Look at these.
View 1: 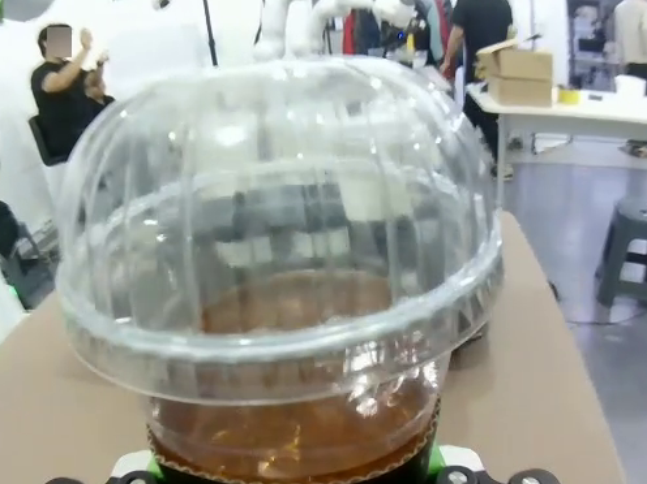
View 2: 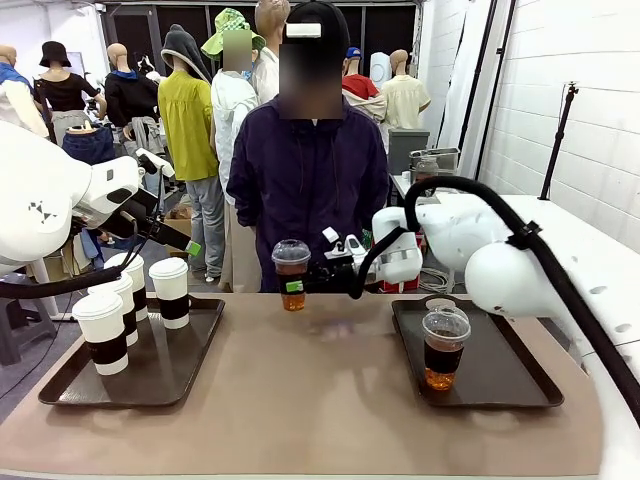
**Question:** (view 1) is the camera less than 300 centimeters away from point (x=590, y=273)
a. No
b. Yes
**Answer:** b. Yes

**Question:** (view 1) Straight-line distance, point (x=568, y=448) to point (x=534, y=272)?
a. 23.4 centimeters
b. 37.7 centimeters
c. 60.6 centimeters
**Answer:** a. 23.4 centimeters

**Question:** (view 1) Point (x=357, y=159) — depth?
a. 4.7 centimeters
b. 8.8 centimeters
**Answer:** b. 8.8 centimeters

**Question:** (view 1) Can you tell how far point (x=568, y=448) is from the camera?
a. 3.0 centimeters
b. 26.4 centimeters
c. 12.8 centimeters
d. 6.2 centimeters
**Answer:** b. 26.4 centimeters

